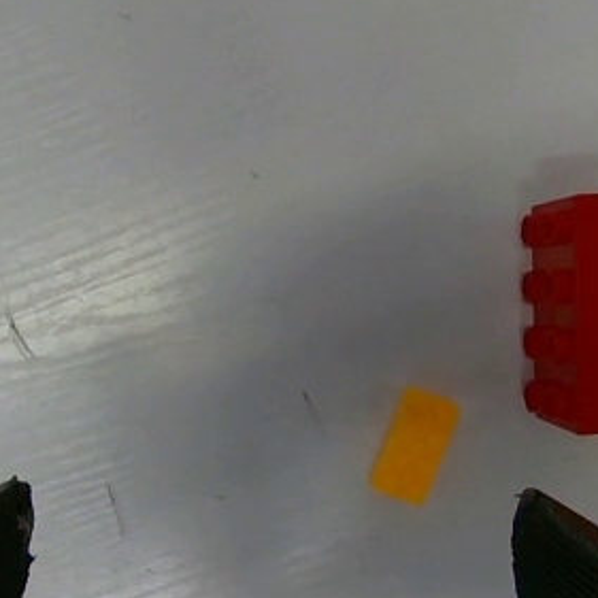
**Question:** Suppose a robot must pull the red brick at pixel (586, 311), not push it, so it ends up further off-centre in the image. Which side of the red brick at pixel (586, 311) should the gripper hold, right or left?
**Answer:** Right

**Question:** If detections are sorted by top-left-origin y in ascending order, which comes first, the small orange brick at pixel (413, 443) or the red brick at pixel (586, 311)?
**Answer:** The red brick

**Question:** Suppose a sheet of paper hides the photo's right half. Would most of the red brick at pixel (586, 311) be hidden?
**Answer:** Yes

